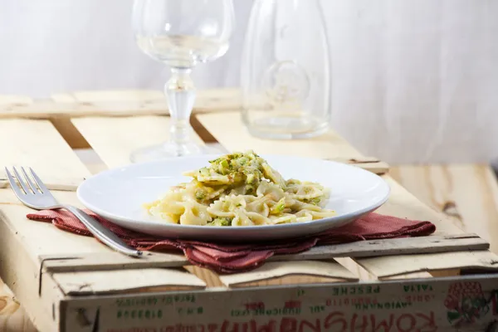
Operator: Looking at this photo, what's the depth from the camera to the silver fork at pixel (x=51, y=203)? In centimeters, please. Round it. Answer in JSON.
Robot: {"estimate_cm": 119}
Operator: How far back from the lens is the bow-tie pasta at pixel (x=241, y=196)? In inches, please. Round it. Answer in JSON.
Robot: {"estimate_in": 45}
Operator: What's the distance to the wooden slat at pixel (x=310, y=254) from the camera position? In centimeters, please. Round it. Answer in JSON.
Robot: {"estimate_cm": 108}
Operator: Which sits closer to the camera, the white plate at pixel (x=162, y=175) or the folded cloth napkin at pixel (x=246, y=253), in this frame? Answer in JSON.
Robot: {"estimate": "folded cloth napkin"}
